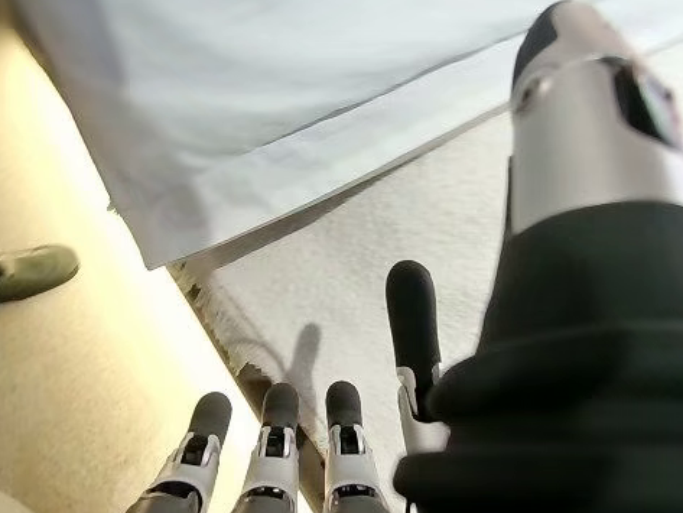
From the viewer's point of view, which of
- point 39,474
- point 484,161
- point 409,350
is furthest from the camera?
point 39,474

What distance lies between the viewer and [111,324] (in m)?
0.58

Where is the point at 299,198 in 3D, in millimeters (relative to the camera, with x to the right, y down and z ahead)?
(-31, -42, 331)

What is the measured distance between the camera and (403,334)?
11.2 centimetres

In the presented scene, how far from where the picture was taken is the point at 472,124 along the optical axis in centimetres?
30.2

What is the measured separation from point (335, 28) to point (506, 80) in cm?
11.8

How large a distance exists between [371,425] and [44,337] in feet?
1.56

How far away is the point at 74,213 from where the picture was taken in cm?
64.4

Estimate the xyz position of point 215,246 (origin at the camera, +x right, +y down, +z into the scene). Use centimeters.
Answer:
(-10.1, -0.8, 35.3)

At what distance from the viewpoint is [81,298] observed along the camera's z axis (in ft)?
1.92

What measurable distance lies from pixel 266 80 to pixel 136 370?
41.8 centimetres

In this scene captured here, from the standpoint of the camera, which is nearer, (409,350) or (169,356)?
(409,350)

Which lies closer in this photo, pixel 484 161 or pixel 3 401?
pixel 484 161

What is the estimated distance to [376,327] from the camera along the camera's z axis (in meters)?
0.33

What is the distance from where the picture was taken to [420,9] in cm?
31.4

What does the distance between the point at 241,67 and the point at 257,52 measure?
0.01 m

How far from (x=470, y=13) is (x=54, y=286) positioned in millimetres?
586

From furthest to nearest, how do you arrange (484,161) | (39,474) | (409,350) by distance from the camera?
(39,474), (484,161), (409,350)

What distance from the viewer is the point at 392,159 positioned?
30.8 centimetres

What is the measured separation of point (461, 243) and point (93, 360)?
1.621 feet

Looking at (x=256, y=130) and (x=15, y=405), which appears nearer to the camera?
(x=256, y=130)

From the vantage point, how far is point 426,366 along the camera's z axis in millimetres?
111

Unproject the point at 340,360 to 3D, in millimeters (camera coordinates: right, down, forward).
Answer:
(-1, 78, 330)
